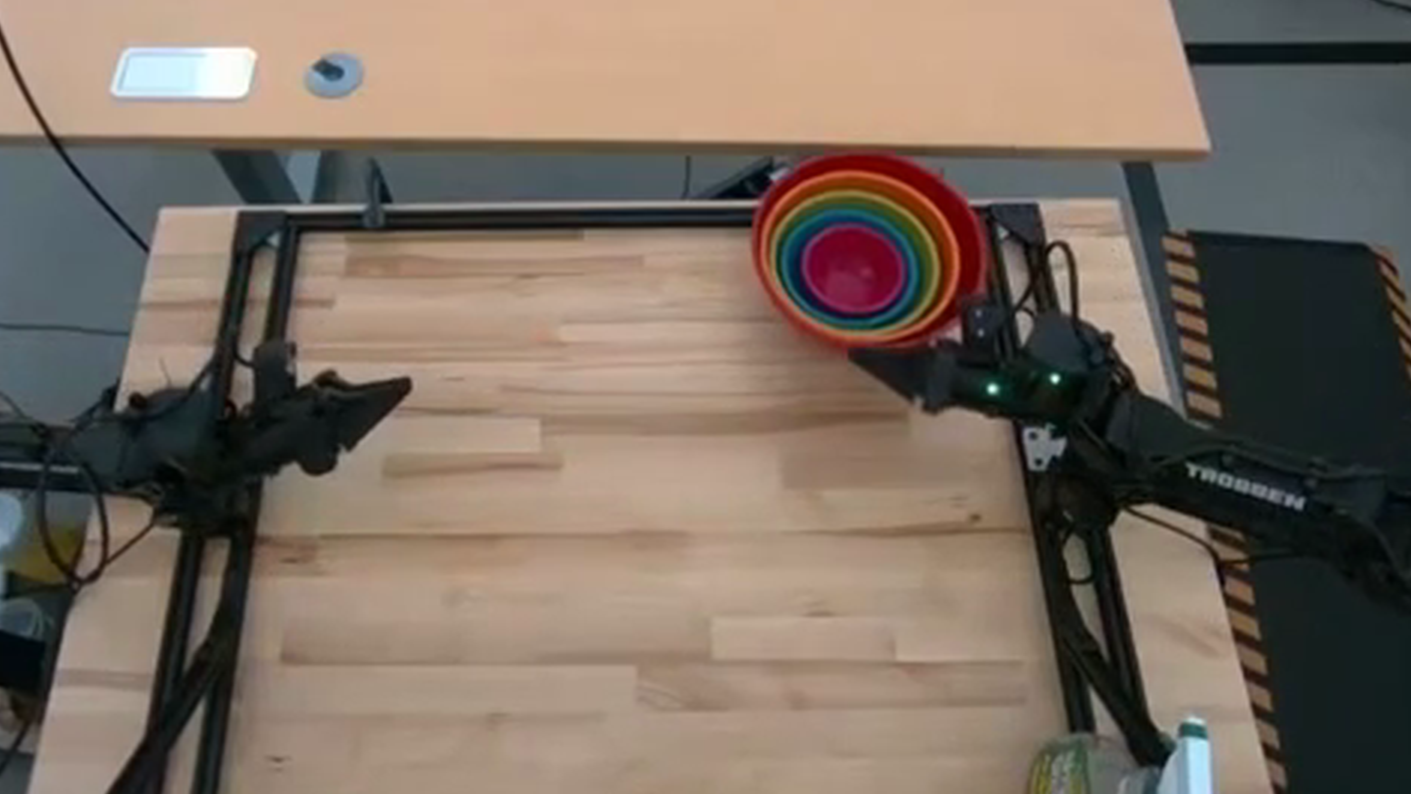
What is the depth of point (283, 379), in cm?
84.8
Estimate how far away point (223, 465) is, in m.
0.848
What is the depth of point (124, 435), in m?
0.864
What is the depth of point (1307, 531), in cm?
81.6
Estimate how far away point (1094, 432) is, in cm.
85.0
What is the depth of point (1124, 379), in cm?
87.6
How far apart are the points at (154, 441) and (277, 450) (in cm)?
10.8
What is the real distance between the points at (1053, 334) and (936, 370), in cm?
10.3
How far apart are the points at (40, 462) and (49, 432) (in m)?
0.029
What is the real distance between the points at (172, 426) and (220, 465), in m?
0.080
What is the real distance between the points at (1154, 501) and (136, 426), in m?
0.916
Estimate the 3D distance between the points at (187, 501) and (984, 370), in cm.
76.5
